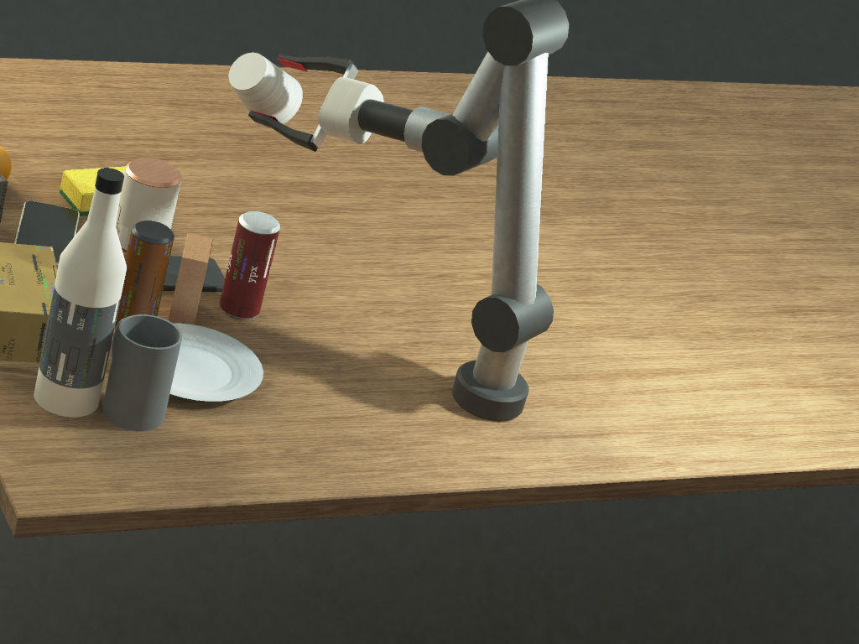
**What's the camera depth reading for the can at column 249, row 265 in meters? Reply in plain English.**
Roughly 2.98 meters.

**What's the camera depth reading for the mug at column 141, row 371 in meters? Reply in plain English.**
Roughly 2.71 meters.

**What's the camera depth reading for the cup at column 265, row 87 in meters? Reply in plain English.**
Roughly 3.03 meters.

**What's the camera depth reading for the plate at column 214, row 366 in meters? Reply in plain English.**
Roughly 2.90 meters.

**What's the camera depth reading for the spot at pixel column 695, row 228 in meters? Reply in plain English.**
Roughly 3.58 meters.

**What's the camera depth reading for the spot at pixel column 154, row 85 in meters? Reply in plain English.**
Roughly 3.55 meters.

**What's the as-the-crow-flies distance from the cup at column 265, row 87 to the spot at pixel column 233, row 484 in meters? Reply in plain English.**
Best guess: 0.59 meters.

**Please estimate how far the mug at column 141, row 371 lies from the plate at column 214, row 366. Report lengths in meters. Reply in plain English.**
Looks like 0.21 meters.

